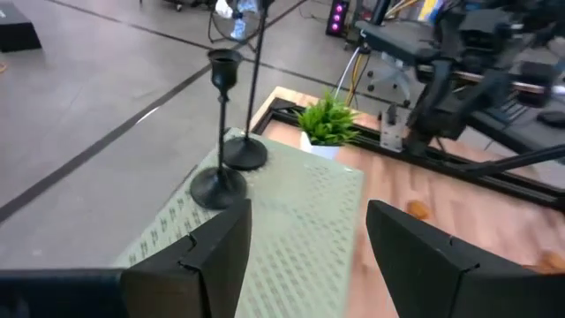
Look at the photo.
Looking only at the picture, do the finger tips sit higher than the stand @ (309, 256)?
yes
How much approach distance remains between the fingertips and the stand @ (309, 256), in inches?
6.3 inches
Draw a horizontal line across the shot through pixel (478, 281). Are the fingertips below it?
no
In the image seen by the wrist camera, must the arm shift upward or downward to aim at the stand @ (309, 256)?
down
